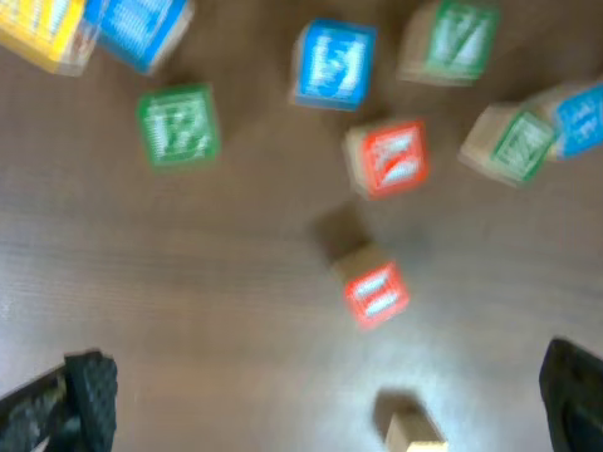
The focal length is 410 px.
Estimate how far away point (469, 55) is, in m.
0.19
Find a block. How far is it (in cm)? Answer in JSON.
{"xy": [386, 145], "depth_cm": 20.0}
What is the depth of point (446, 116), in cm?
23.3
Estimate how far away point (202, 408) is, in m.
0.27
